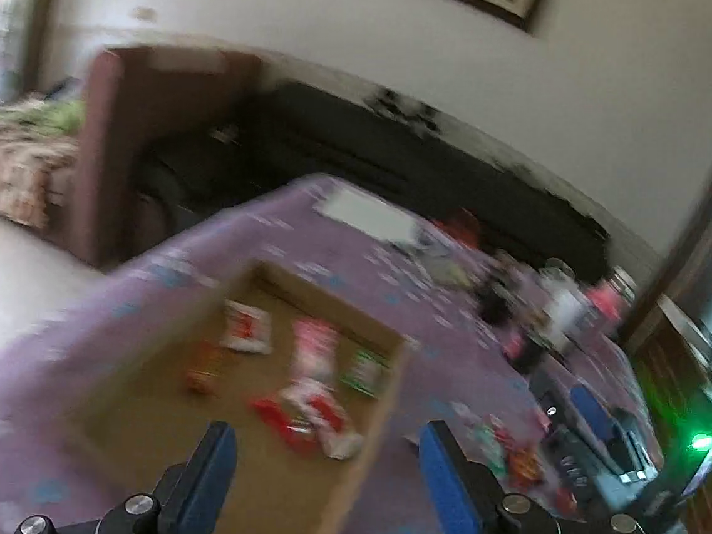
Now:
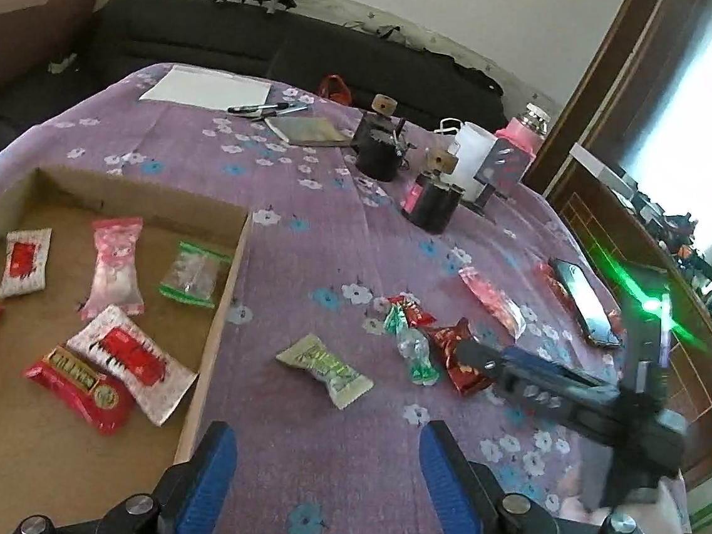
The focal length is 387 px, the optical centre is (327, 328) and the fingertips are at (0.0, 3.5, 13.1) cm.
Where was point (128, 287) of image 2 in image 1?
[327, 371]
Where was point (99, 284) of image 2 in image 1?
[304, 362]
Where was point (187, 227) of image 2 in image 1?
[360, 338]
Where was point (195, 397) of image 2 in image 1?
[363, 450]
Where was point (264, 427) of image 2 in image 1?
[395, 477]
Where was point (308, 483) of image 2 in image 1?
[413, 516]
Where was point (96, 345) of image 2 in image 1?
[303, 400]
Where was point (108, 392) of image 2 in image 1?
[306, 430]
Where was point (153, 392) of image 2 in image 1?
[336, 440]
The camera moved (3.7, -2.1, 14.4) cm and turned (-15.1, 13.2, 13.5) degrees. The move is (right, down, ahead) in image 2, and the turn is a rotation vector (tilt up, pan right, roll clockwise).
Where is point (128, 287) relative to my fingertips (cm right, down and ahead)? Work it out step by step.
Match in image 1: (327, 371)
Lens distortion: too large to triangulate
Depth by eye ≈ 22.1 cm
Right of the camera ≈ -12.6 cm
Down from the camera ≈ -2.6 cm
Offset = (right, down, depth) - fingertips = (-12.6, -2.6, 22.1) - (0.0, 3.5, 13.1) = (-12.6, -6.1, 9.0) cm
Between the fingers? no
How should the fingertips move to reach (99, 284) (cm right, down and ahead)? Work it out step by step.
Match in image 1: (304, 362)
Lens distortion: too large to triangulate
Depth by eye ≈ 21.5 cm
Right of the camera ≈ -14.6 cm
Down from the camera ≈ -2.8 cm
Offset = (right, down, depth) - fingertips = (-14.6, -2.8, 21.5) - (0.0, 3.5, 13.1) = (-14.6, -6.3, 8.4) cm
Between the fingers? no
